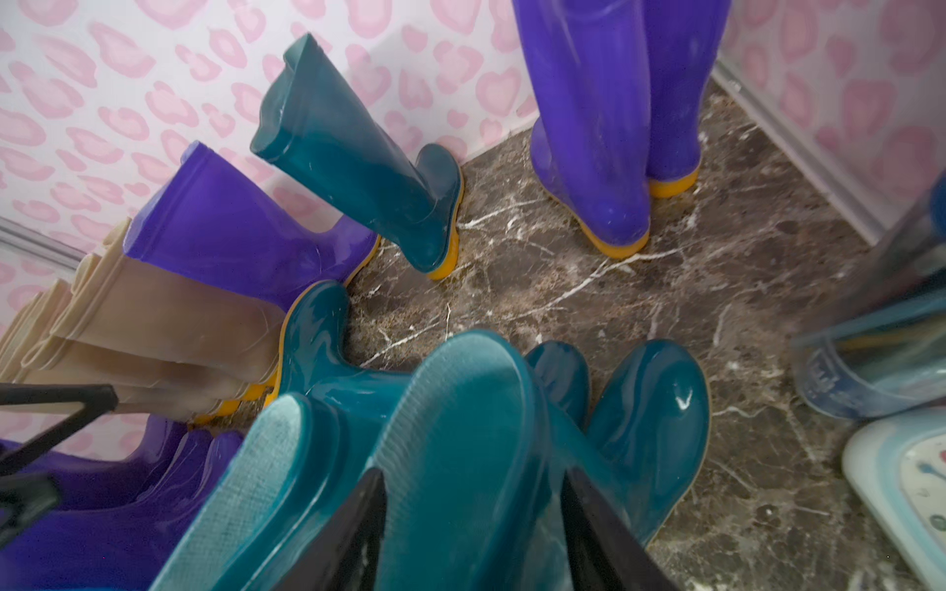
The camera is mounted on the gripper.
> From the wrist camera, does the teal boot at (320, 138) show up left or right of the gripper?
My answer: left.
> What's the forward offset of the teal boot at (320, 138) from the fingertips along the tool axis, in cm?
Around 27.1 cm to go.
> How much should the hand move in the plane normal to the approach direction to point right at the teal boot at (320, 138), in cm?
It's 14.1 cm to the left and 7.4 cm up in the gripper's frame.
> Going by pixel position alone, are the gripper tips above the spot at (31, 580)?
Yes.
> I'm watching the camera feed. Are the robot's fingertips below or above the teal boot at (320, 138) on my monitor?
In the shot, the robot's fingertips are below the teal boot at (320, 138).
